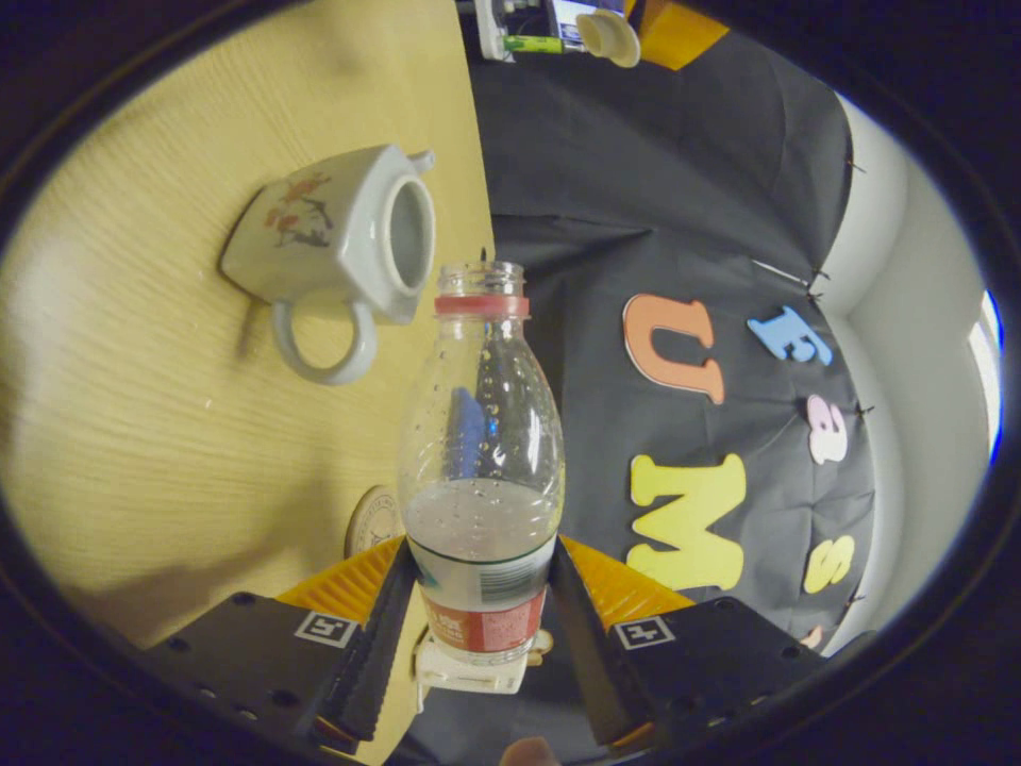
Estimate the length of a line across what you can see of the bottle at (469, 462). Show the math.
True span ~ 5.3 cm
Edges: (399, 462), (563, 462)
Apparent span = 563 - 399 = 164 px
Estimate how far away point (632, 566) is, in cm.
54.3
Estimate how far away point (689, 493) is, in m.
0.614
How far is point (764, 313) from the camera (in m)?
0.906
